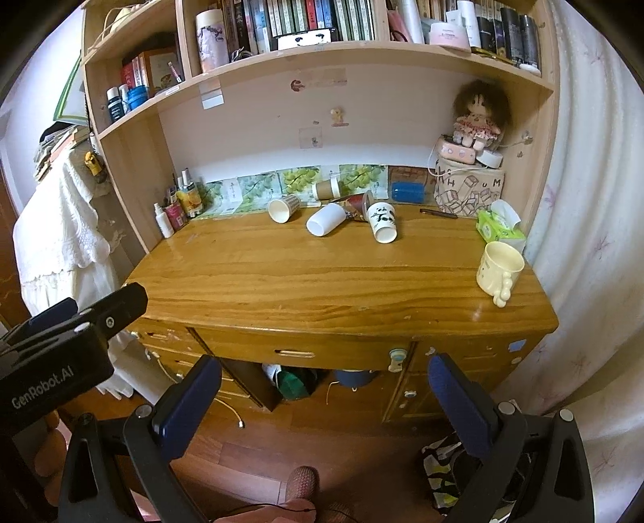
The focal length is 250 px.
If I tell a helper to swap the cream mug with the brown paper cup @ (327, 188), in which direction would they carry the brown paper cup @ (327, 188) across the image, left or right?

Right.

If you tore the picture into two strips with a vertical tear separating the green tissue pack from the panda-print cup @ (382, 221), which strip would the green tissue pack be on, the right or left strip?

Right.

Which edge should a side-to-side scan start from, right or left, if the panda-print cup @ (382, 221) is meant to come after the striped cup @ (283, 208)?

Left.

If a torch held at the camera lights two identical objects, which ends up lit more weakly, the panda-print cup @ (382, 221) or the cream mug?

The panda-print cup.

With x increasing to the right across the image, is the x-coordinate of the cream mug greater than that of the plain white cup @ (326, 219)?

Yes.

